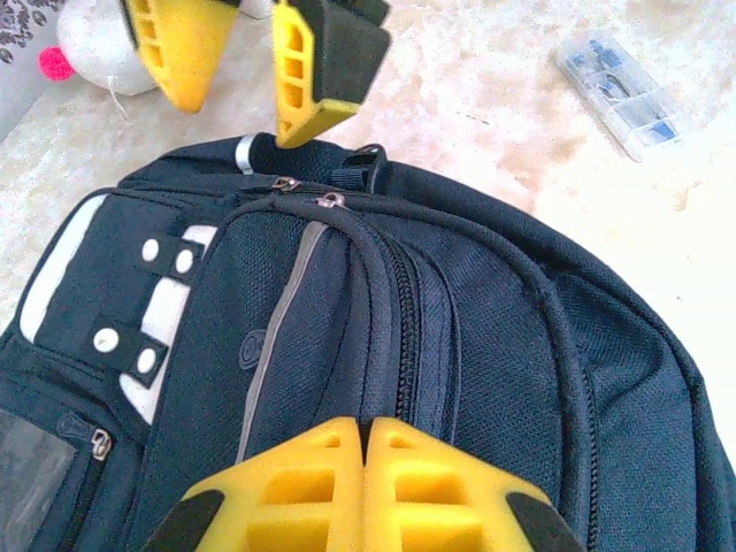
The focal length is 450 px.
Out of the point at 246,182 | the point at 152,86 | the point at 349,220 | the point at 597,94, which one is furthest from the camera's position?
the point at 152,86

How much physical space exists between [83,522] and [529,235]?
0.270 metres

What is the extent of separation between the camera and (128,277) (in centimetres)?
28.1

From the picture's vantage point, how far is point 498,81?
1.273ft

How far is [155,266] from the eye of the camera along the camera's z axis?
27.0 centimetres

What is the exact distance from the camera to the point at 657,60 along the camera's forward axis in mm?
366

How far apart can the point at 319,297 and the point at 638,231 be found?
0.261m

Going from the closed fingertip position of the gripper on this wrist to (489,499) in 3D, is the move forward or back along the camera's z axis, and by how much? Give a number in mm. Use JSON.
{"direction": "back", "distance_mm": 31}

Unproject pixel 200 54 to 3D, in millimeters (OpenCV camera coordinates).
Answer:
(-83, -117, 234)

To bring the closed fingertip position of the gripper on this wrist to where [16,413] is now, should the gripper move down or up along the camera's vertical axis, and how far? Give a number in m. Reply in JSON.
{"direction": "down", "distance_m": 0.048}

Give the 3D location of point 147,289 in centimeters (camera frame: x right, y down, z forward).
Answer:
(-12.8, 0.6, 27.1)

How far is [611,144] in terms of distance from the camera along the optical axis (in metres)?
0.341

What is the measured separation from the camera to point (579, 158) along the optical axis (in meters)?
0.341

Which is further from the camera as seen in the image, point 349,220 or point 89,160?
point 89,160

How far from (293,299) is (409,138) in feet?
0.862

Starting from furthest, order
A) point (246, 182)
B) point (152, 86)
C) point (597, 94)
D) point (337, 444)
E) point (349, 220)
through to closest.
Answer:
point (152, 86) > point (597, 94) > point (246, 182) > point (349, 220) > point (337, 444)

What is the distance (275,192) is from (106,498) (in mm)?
188

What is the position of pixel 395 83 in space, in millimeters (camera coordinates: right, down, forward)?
(31, -178, 409)

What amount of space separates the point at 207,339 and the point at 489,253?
0.383ft

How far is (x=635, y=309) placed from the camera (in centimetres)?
16.1

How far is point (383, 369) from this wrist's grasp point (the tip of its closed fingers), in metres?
0.019

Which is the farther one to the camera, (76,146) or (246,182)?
(76,146)

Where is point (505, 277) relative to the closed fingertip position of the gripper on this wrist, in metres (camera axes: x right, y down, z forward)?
(0.048, -0.035, 0.057)

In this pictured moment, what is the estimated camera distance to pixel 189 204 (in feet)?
0.909

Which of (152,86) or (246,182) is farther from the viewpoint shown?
(152,86)

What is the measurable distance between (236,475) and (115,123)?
1.610 ft

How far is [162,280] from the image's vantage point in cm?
26.8
